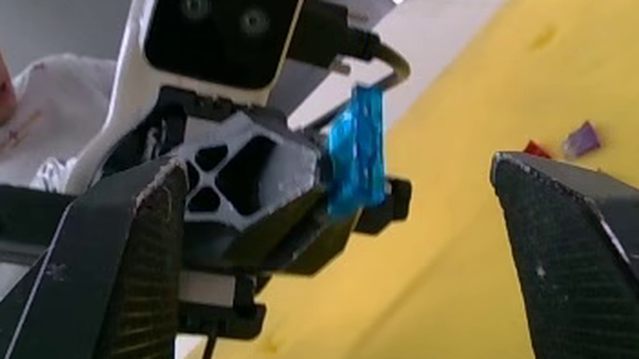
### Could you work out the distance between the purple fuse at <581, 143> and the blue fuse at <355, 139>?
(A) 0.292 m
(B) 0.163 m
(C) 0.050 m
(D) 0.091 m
A

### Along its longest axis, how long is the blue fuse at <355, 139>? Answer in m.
0.019 m

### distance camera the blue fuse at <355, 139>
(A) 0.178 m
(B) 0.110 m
B

